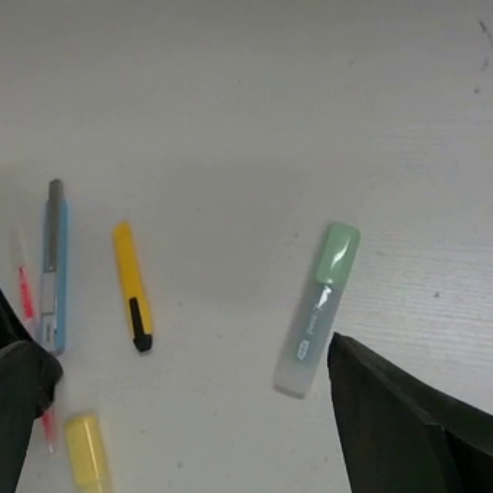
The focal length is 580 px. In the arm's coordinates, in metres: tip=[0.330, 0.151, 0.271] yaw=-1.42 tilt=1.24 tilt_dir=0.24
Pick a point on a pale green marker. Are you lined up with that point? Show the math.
Pale green marker: at (303, 352)
Spot straight below the gripper: (289, 432)
Error right in the picture ≈ 0.013 m
Error up in the picture ≈ 0.052 m
Picture right, in the arm's axes = (cos(yaw), sin(yaw)) = (cos(-1.42), sin(-1.42)) = (0.150, -0.989)
Picture up, in the arm's axes = (-sin(yaw), cos(yaw)) = (0.989, 0.150)
Move = error right × picture right + error up × picture up = 0.013 × (0.150, -0.989) + 0.052 × (0.989, 0.150) = (0.053, -0.005) m
Target = tip + move = (0.330, 0.151) + (0.053, -0.005) = (0.383, 0.146) m
Distance to move = √(0.053² + (-0.005)²) = 0.053 m
Lined up (within 0.02 m)? 0.053 ≥ 0.02, so no
